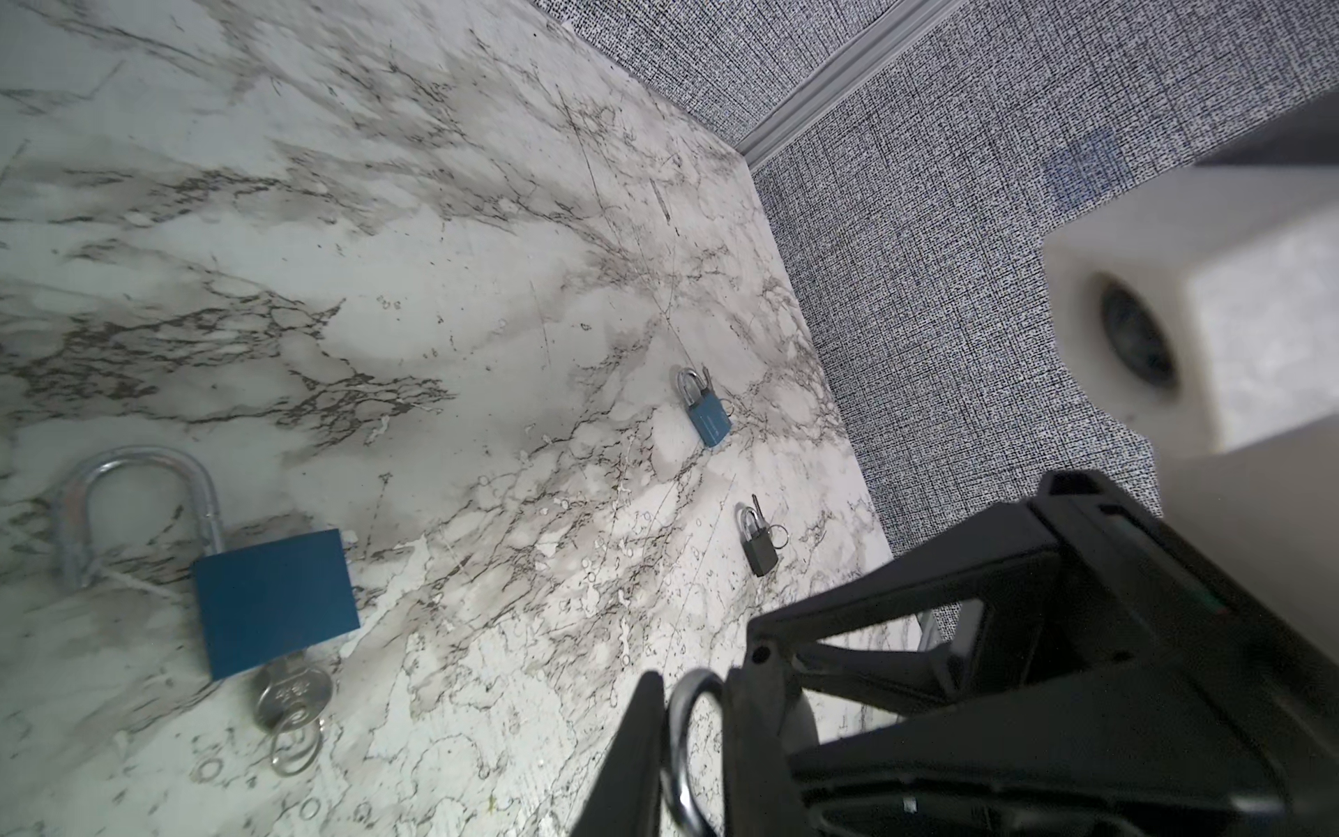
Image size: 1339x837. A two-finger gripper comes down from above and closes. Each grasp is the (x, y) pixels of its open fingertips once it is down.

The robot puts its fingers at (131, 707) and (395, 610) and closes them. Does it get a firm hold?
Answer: Yes

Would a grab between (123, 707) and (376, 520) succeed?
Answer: Yes

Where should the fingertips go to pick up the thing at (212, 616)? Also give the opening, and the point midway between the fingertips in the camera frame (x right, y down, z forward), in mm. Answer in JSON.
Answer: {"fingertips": [[140, 642], [376, 570]], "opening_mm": 59, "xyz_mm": [-139, 54, 157]}

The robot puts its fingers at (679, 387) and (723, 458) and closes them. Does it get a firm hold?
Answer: Yes

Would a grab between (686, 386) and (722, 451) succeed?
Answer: Yes

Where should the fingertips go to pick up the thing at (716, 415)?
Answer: [[686, 387], [723, 448]]

